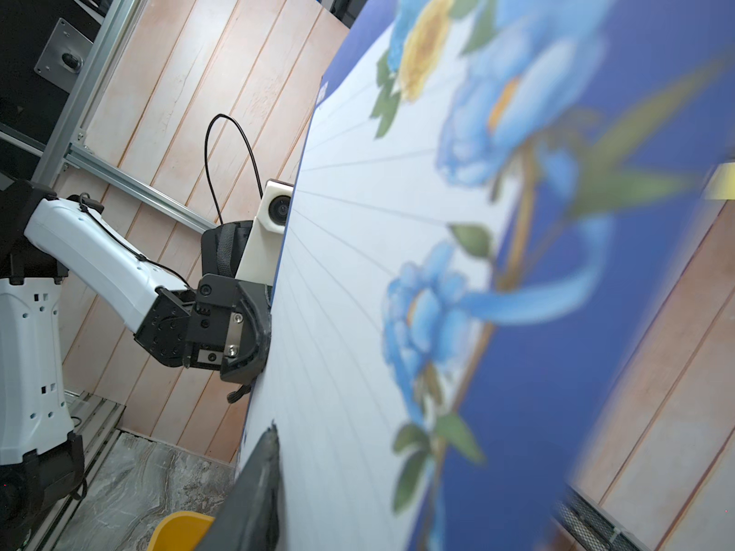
Need depth of point (x=118, y=86) from the camera. [centimeters]
Answer:
Around 49.8 cm.
Need depth of point (x=27, y=87) from the camera. [centimeters]
Answer:
Around 49.0 cm.
Need depth of point (x=179, y=345) from the camera. [centimeters]
Answer:
Around 27.6 cm.
Need depth of point (x=466, y=112) from the camera. [centimeters]
Answer:
Around 4.9 cm.
